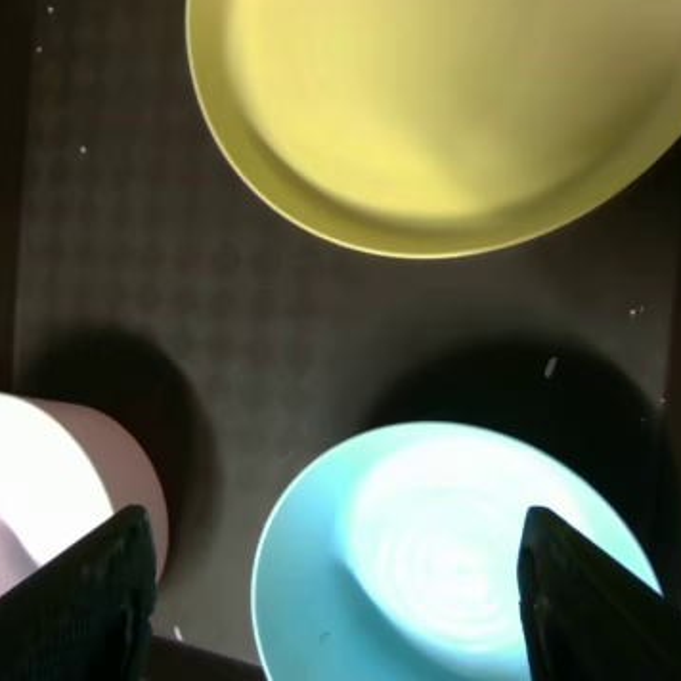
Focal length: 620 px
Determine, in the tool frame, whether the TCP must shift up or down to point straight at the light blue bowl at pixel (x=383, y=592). Down.
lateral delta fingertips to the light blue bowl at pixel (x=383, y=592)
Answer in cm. Right: 1.9 centimetres.
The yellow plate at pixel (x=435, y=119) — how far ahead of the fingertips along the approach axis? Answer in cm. Approximately 15.7 centimetres.
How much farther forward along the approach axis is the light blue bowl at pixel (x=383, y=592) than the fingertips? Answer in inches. Approximately 3.8 inches.
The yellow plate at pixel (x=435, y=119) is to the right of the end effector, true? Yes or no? Yes.
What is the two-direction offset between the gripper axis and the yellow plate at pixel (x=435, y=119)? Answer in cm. Right: 3.6 centimetres, up: 4.9 centimetres.
